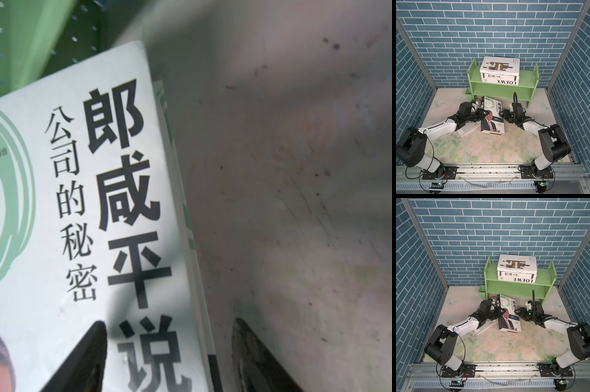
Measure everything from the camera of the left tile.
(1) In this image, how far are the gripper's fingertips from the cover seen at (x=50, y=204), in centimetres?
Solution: ~8.0 cm
